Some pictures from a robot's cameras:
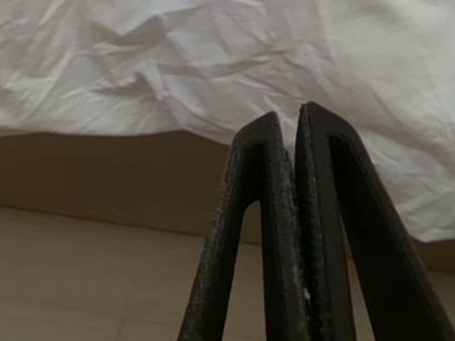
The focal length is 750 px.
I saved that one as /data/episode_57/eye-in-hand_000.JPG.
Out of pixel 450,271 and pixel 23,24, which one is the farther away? The farther one is pixel 450,271.
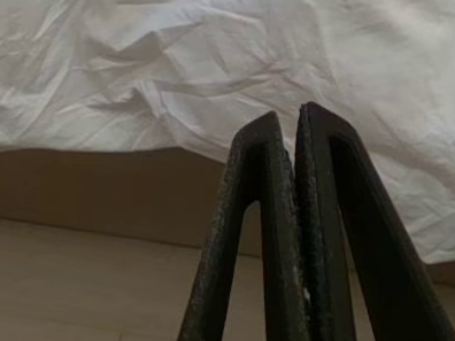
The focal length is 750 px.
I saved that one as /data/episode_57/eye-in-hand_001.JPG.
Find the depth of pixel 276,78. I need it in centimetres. 47.6 centimeters or so.
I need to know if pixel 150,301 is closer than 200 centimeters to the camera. Yes
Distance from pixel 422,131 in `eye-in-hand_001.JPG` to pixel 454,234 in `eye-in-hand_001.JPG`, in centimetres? I'd say 7.9 centimeters.
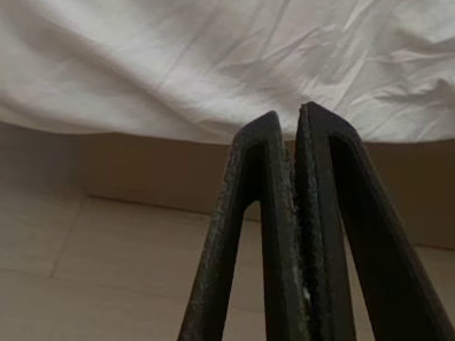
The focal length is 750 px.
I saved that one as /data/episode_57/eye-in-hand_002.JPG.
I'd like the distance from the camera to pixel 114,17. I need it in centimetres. The depth is 58.2 centimeters.
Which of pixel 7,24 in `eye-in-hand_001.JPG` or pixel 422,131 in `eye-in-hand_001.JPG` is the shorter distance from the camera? Looks like pixel 422,131 in `eye-in-hand_001.JPG`.
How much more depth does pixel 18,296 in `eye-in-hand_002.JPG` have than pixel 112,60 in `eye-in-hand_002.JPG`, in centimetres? Approximately 29.2 centimeters.
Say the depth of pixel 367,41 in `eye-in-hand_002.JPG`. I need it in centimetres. I'd estimate 58.9 centimeters.
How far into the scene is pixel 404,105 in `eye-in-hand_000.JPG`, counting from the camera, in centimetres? I'd estimate 47.0 centimeters.
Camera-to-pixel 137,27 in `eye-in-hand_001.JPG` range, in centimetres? Approximately 53.5 centimeters.
